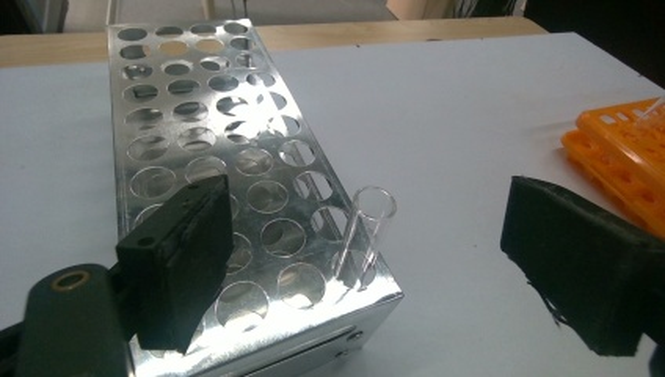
Which lies at a shorter distance from the camera: pixel (143, 324) or pixel (65, 172)? Use a full sentence.
Answer:
In the comparison between pixel (143, 324) and pixel (65, 172), the closer to the camera is pixel (143, 324).
Distance from camera: which is greater, pixel (485, 87) or pixel (63, 134)? Use a full sentence.
Answer:
Of pixel (485, 87) and pixel (63, 134), the camera is farther from pixel (485, 87).
Say the depth of pixel (486, 40). Use a full sentence.
Answer:
In camera coordinates, pixel (486, 40) has a depth of 487 millimeters.
Given pixel (342, 175) and pixel (167, 277), return the one farther from the camera. Use a full sentence.
Answer:
Between pixel (342, 175) and pixel (167, 277), the more distant from the lens is pixel (342, 175).
Say how far pixel (63, 134) is from pixel (143, 324). Use a full sentence.
Answer:
The Euclidean distance from pixel (63, 134) to pixel (143, 324) measures 271 millimeters.
